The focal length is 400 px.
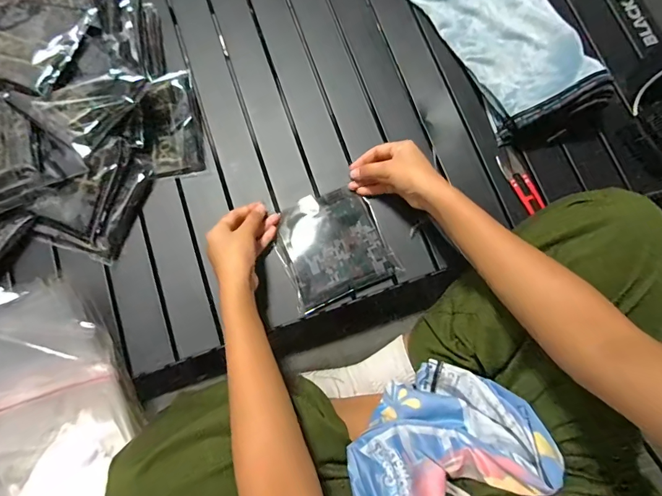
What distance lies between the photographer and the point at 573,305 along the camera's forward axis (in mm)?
350

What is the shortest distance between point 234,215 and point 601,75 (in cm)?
49.6

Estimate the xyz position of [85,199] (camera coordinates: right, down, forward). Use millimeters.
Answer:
(-304, -60, 491)

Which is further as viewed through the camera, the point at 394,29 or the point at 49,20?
the point at 394,29

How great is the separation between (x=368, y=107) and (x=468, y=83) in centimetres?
15.0

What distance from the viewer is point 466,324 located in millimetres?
472

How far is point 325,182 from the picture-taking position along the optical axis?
0.544 m

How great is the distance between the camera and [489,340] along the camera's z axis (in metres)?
0.455

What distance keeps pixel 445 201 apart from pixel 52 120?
18.64 inches

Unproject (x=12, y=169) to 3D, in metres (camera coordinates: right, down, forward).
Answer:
(-0.379, -0.093, 0.470)

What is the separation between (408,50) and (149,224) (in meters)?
0.453

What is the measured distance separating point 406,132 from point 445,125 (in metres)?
0.058

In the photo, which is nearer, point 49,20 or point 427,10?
point 49,20

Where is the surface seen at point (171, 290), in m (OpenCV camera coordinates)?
(-0.208, 0.055, 0.515)

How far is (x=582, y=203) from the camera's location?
0.424 m

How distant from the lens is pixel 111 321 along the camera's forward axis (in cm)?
50.0

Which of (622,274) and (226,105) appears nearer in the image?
(622,274)

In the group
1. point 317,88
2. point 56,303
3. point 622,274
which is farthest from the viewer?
point 317,88

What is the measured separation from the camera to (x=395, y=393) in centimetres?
47.4

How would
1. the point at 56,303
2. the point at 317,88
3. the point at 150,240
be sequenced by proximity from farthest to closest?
the point at 317,88, the point at 150,240, the point at 56,303

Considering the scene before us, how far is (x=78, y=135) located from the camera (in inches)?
18.49

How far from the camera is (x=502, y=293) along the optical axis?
40.5 centimetres

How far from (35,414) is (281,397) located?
31.1 cm
